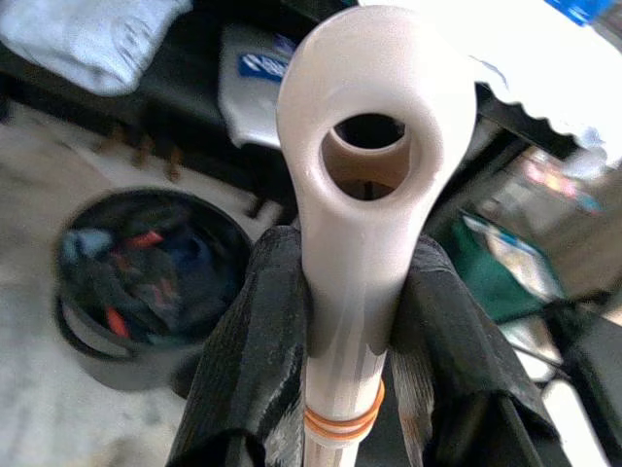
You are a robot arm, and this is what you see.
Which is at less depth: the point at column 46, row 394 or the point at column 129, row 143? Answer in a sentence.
I'd say the point at column 46, row 394.
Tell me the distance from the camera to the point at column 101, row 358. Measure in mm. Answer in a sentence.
I'd say 527 mm.
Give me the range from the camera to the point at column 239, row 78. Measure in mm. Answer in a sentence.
The depth is 585 mm.
